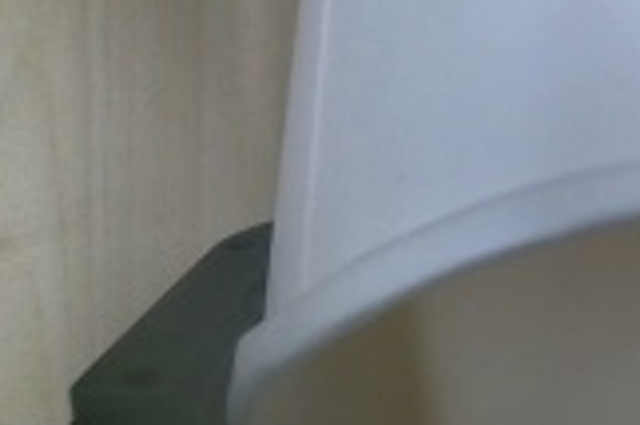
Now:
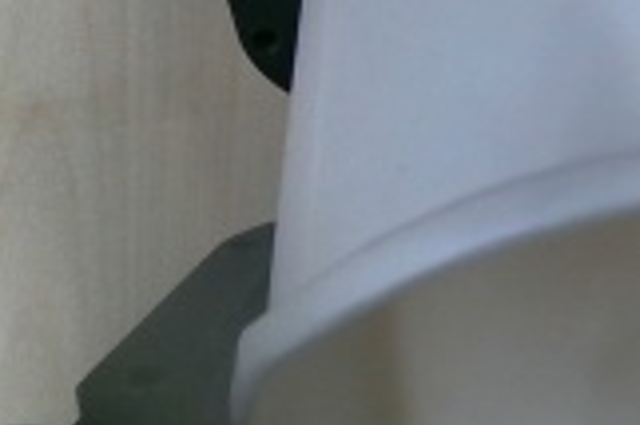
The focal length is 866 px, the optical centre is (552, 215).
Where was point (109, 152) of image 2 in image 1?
[71, 272]
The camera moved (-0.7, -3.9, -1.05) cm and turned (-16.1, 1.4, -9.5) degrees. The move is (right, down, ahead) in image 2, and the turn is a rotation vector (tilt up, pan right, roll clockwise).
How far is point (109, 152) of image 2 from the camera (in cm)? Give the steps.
Same point in image 1: (71, 272)
Lens distortion: small
Corrected for the turn = (71, 272) rotated by (16.1, -1.4, 9.5) degrees = (43, -62)
Parallax in y = -62 - 152 = -214 px
Pixels from centre = -62 - 215 = -277 px
Depth = (focal length × move down - pixels from centre × move ahead) / parallax = (866 × (-3.9) - (-277) × (-1.05)) / (-214) = (-3377.4 - 290.85) / (-214) = -3668.25 / (-214) = 17.1 cm
